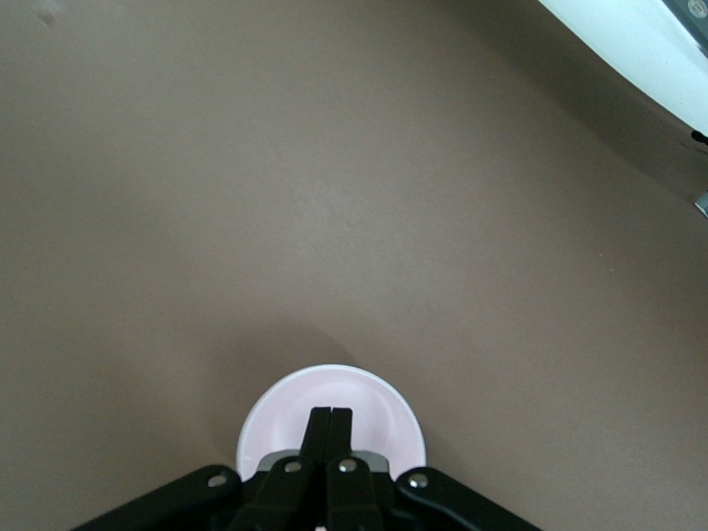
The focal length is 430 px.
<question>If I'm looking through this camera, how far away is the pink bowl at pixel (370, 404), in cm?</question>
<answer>31.2 cm</answer>
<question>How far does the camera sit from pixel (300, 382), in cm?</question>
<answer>29.4 cm</answer>
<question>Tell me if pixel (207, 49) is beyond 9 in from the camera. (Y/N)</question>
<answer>Y</answer>
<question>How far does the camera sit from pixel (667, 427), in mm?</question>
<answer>321 mm</answer>
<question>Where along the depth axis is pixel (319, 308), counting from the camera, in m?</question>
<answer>0.328 m</answer>
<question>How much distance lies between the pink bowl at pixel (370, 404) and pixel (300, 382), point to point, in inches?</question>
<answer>2.2 in</answer>
